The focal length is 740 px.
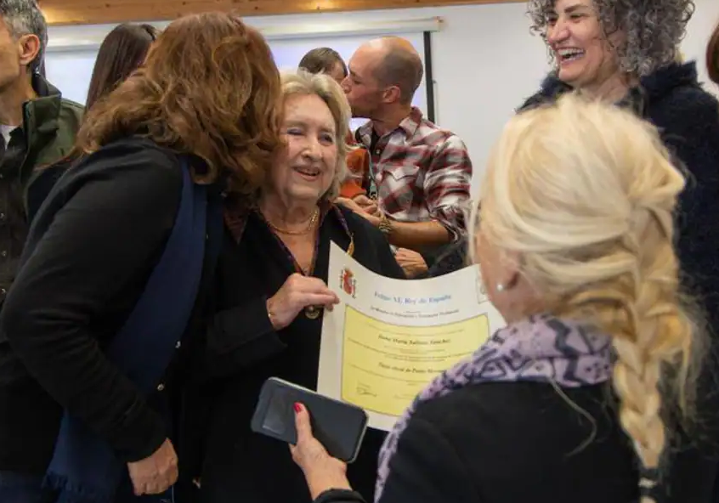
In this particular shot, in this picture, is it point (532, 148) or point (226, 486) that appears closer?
point (532, 148)

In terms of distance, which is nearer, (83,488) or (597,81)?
(83,488)

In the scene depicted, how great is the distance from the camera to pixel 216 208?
1257 mm

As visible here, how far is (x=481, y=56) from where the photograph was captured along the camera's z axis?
6.28 metres

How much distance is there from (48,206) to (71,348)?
0.23 m

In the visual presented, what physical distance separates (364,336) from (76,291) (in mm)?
491

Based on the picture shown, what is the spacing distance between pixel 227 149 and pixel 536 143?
0.58m

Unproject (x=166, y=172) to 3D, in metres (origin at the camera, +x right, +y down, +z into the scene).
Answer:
(-0.29, -0.12, 1.12)

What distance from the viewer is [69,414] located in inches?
46.6

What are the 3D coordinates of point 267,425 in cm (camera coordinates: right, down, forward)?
(-13, 25, 105)

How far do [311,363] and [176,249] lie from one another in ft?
1.19

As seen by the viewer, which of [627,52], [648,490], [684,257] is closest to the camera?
[648,490]

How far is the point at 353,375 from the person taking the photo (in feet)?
4.15

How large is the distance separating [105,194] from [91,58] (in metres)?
5.67

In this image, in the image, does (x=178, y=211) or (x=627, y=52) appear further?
(x=627, y=52)

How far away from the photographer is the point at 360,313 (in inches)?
51.9

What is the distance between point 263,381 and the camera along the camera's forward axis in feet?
4.43

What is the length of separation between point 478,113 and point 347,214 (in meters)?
4.97

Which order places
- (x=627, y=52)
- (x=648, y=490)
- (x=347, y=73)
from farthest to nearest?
(x=347, y=73), (x=627, y=52), (x=648, y=490)

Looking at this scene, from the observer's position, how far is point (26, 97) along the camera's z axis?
6.54ft

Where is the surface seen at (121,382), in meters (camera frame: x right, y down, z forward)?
(-0.36, 0.20, 1.11)

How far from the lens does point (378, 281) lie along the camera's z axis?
4.48 feet

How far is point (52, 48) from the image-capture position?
19.9ft
